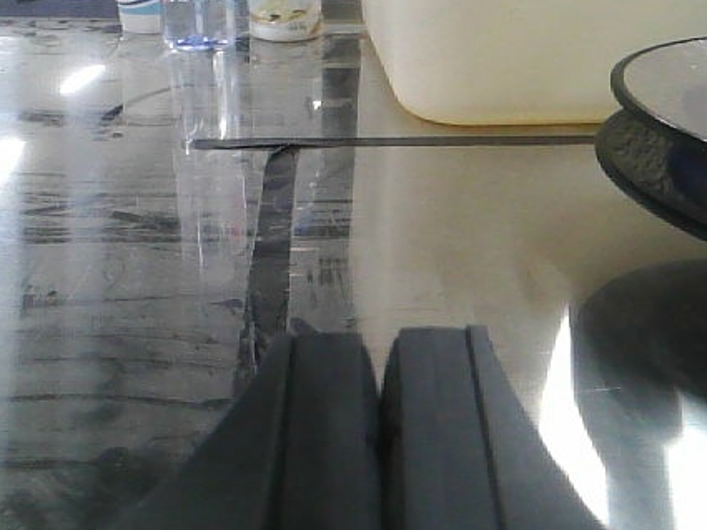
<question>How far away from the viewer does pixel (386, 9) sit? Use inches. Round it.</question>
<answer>Approximately 20in.</answer>
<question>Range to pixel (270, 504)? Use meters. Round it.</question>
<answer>Approximately 0.08m.</answer>
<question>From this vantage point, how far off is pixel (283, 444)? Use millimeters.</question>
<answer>Approximately 87mm.</answer>
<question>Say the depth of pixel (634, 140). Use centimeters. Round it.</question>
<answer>Approximately 31cm.</answer>
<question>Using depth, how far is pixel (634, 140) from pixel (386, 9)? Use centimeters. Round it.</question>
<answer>Approximately 24cm.</answer>
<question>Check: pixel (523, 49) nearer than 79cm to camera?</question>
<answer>Yes.</answer>
